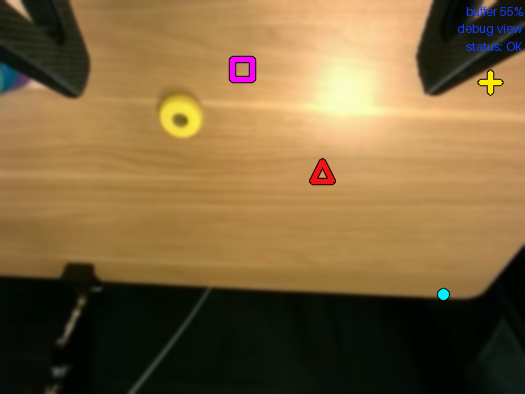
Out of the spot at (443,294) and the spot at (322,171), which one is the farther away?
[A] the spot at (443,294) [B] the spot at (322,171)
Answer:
[A] the spot at (443,294)
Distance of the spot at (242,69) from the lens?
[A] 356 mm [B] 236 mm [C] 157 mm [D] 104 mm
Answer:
[A] 356 mm
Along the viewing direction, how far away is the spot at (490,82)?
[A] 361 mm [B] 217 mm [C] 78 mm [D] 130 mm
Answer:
[A] 361 mm
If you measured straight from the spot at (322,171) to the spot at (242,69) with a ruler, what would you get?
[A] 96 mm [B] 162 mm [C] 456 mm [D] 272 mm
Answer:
[B] 162 mm
